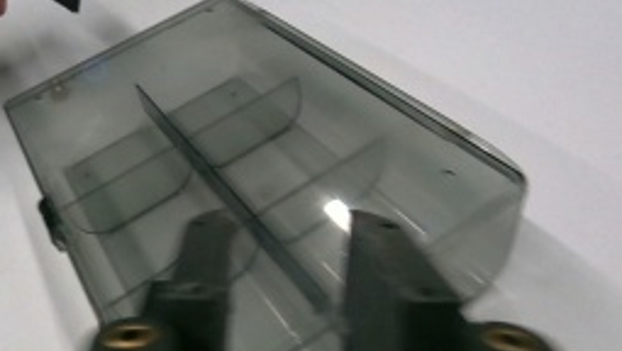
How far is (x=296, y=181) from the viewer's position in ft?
0.776

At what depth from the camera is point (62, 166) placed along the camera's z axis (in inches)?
10.37

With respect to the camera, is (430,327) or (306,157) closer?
(430,327)

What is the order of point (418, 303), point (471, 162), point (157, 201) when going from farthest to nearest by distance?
point (157, 201)
point (471, 162)
point (418, 303)

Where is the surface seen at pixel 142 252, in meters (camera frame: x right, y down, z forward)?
(-0.072, 0.033, 0.220)

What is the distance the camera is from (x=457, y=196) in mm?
186

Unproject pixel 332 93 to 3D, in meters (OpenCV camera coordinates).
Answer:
(0.008, -0.033, 0.224)

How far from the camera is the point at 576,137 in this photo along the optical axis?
0.773 feet

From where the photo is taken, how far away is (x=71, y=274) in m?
0.218

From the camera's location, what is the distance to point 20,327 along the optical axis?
20.2 cm

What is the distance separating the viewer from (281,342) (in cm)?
18.3

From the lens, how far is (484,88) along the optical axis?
265mm

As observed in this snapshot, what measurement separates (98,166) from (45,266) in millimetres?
62

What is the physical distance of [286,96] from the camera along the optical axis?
25.8 centimetres

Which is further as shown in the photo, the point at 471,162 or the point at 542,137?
the point at 542,137

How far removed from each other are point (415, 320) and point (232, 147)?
0.193m

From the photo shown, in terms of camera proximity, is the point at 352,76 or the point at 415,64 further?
the point at 415,64

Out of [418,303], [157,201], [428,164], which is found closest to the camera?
[418,303]

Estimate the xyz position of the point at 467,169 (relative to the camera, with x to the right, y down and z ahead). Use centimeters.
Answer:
(4.8, -0.2, 17.5)

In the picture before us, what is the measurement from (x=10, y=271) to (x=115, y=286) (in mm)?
59

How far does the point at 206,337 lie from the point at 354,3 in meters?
0.298

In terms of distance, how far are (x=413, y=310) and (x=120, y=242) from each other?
0.182 metres

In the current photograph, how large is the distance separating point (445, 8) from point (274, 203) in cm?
16.6
